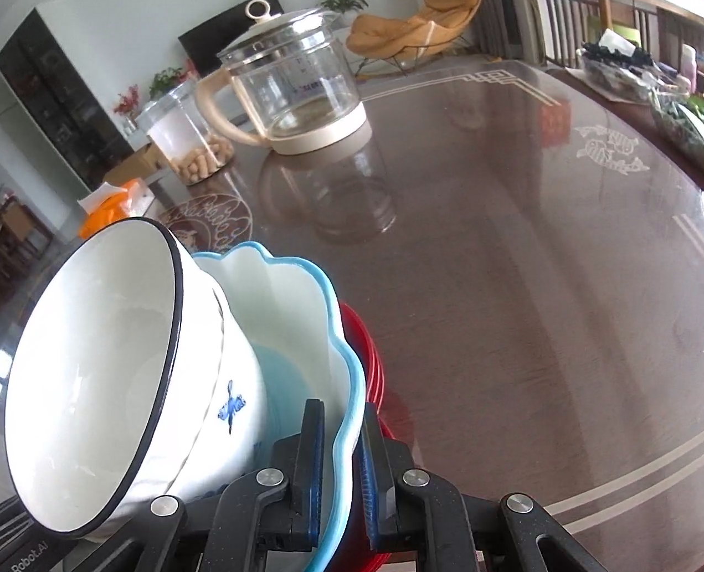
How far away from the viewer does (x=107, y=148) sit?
253.8cm

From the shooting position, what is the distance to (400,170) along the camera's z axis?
0.332m

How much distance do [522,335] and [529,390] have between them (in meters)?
0.035

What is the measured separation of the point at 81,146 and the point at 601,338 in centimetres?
393.3

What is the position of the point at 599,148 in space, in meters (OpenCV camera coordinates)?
(0.264, -0.154, 0.273)

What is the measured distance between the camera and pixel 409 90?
481mm

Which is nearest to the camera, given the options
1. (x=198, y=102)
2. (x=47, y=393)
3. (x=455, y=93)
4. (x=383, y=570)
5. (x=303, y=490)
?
(x=303, y=490)

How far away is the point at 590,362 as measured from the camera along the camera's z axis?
0.159 meters

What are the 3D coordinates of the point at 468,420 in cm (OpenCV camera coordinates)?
(6.3, 7.0, 16.5)

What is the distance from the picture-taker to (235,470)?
0.091 meters

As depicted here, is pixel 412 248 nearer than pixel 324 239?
Yes

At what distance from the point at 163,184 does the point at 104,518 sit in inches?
26.30

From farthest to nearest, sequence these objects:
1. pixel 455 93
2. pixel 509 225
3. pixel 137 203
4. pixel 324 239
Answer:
1. pixel 137 203
2. pixel 455 93
3. pixel 324 239
4. pixel 509 225

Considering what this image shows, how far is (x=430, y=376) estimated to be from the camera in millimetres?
188

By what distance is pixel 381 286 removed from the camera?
24.2 centimetres

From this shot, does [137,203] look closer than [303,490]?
No

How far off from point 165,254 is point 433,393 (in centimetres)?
15.1

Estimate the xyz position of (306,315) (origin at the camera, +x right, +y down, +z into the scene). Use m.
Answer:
(-0.017, 0.011, 0.127)

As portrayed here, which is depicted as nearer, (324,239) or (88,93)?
(324,239)

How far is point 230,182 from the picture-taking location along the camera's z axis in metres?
0.451

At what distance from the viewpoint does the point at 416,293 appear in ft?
0.751

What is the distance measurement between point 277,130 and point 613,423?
0.488 m

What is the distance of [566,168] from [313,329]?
0.958 ft
